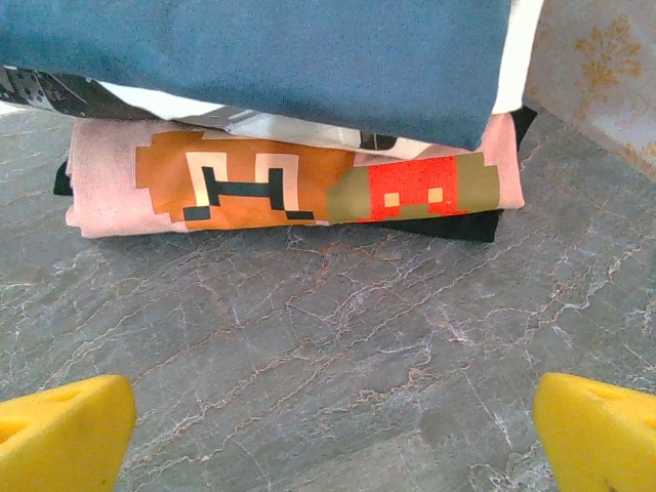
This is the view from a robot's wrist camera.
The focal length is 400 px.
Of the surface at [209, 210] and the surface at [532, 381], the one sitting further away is the surface at [209, 210].
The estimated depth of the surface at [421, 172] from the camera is 7 in.
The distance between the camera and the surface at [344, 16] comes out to 6 in.
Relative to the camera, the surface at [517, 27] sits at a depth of 7 in.
